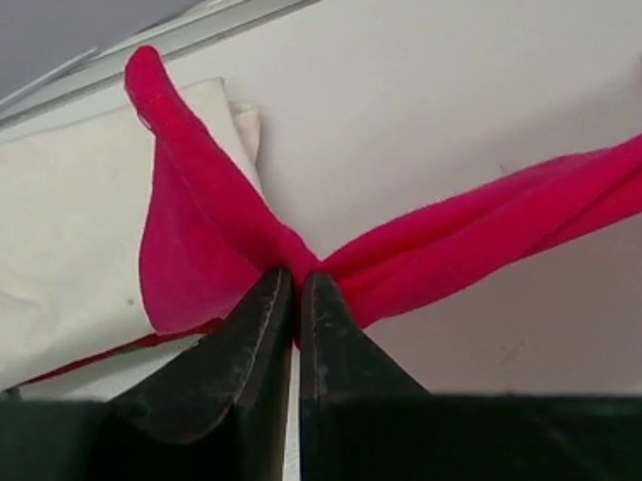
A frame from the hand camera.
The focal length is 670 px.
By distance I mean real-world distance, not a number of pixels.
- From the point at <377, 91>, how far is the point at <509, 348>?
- 0.277m.
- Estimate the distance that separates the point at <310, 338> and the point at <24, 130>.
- 0.679m.
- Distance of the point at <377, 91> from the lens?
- 0.661m.
